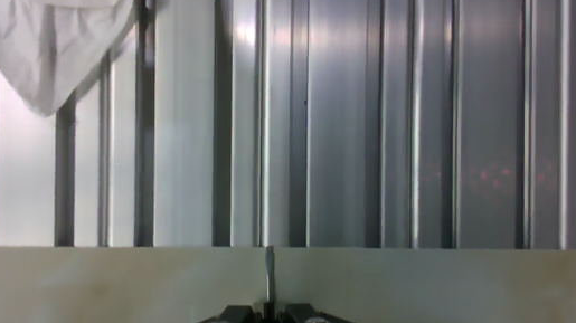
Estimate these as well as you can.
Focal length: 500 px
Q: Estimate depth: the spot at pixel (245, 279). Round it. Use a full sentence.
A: The spot at pixel (245, 279) appears at a camera distance of 26 cm.
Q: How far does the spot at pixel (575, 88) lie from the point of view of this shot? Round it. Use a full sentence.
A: Looking through the camera, the spot at pixel (575, 88) is about 28 cm away.
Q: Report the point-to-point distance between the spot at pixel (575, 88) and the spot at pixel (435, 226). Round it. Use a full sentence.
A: Taking depth into account, the spot at pixel (575, 88) and the spot at pixel (435, 226) are 11 cm apart.
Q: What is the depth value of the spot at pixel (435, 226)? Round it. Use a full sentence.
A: Relative to the camera, the spot at pixel (435, 226) sits at a depth of 27 cm.
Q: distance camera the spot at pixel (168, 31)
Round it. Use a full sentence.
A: From the lens, the spot at pixel (168, 31) is about 26 cm away.
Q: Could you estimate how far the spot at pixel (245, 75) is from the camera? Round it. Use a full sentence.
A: The z-distance from the camera to the spot at pixel (245, 75) is 26 cm.
